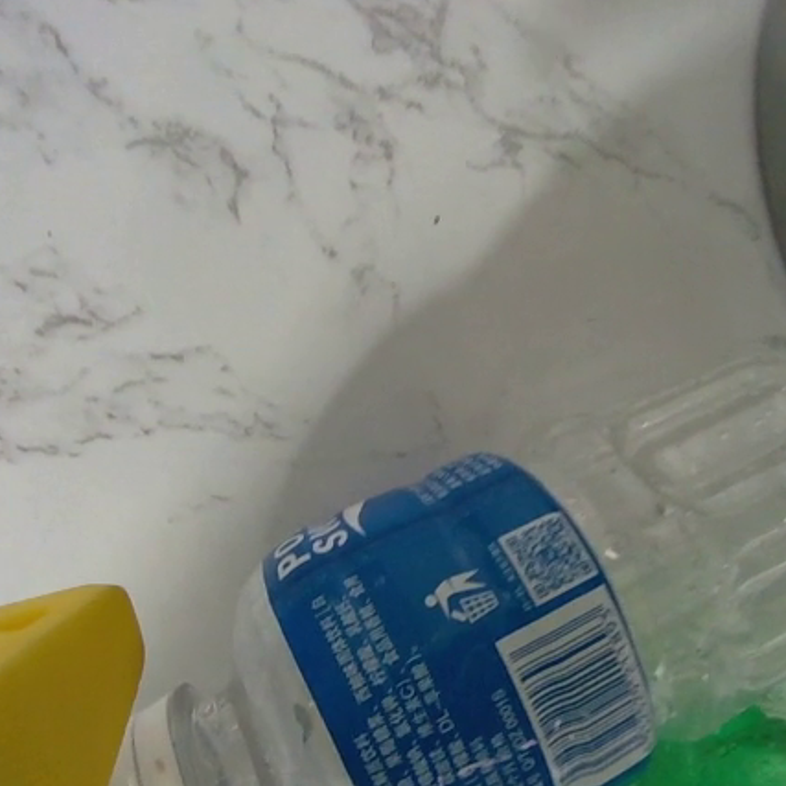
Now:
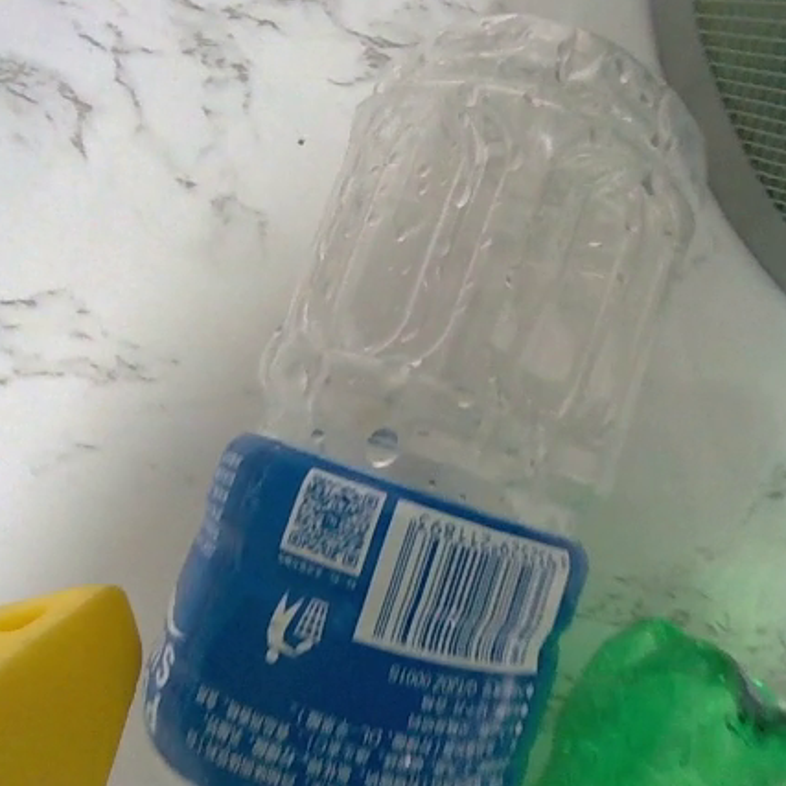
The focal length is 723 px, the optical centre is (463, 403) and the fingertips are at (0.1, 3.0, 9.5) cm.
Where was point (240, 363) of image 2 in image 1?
[365, 428]
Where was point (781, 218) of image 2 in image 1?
out of view
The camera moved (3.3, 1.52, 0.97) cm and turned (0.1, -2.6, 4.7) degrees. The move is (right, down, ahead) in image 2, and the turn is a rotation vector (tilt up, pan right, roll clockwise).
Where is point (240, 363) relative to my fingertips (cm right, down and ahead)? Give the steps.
In image 1: (365, 428)
Lens distortion: small
Corrected for the turn = (365, 428) rotated by (-0.1, 2.6, -4.7) degrees = (401, 436)
Disparity in x = 401 - 240 = 161 px
Pixels from centre = 401 - 463 = -62 px
Depth = (focal length · move right - pixels from centre · move ahead) / disparity = (723 · 3.3 - (-62) · 0.97) / 161 = (2385.9 - (-60.14)) / 161 = 2446.04 / 161 = 15.2 cm
Right of the camera = (x - centre x) · depth / focal length = (240 - 463) · 15.2 / 723 = -4.7 cm
Down from the camera = (y - centre y) · depth / focal length = (363 - 403) · 15.2 / 723 = -0.8 cm
Offset = (right, down, depth) - fingertips = (-4.7, -0.8, 15.2) - (0.1, 3.0, 9.5) = (-4.8, -3.8, 5.7) cm
If I closed now, would that point be between the fingertips? no
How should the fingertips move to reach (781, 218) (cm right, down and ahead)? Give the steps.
In image 1: out of view, so can't triangulate
Depth by eye ≈ 16.3 cm
Right of the camera = (x - centre x) · depth / focal length = (781 - 463) · 16.3 / 723 = 7.2 cm
Down from the camera = (y - centre y) · depth / focal length = (218 - 403) · 16.3 / 723 = -4.2 cm
Offset = (right, down, depth) - fingertips = (7.2, -4.2, 16.3) - (0.1, 3.0, 9.5) = (7.1, -7.2, 6.8) cm
If I closed now, would that point be between the fingertips? no
